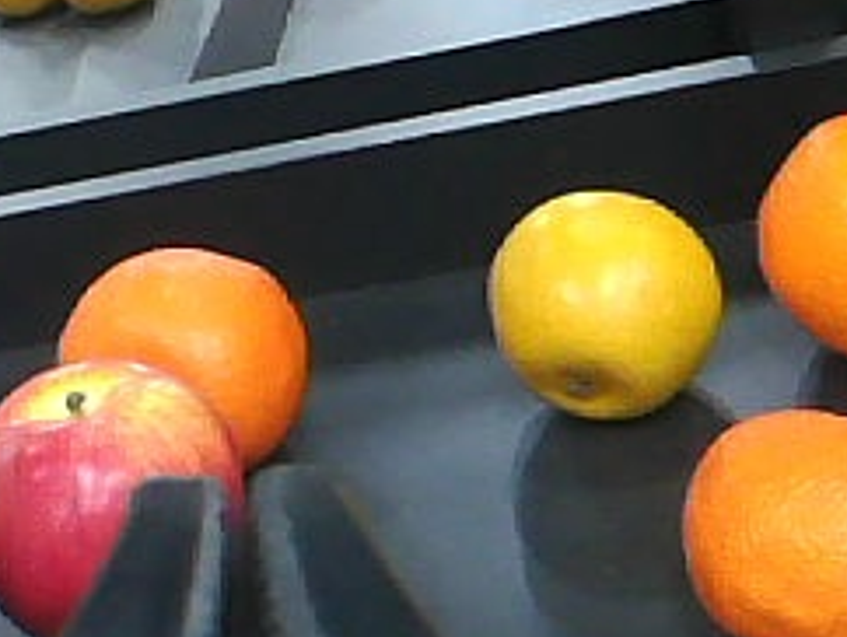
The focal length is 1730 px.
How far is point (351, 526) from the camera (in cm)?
10.8
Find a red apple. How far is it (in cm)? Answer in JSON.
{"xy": [78, 435], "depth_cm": 54.8}
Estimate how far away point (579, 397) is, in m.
0.648
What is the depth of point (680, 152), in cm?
77.1
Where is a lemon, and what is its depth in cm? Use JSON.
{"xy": [600, 278], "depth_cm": 62.0}
